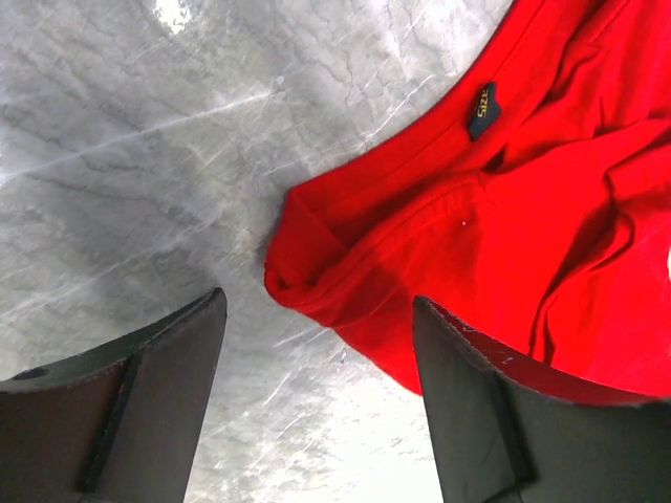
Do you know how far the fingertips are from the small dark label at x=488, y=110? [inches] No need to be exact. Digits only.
4

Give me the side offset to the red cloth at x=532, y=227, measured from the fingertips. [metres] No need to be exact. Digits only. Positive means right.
0.10

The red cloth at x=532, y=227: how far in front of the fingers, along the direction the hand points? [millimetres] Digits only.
49

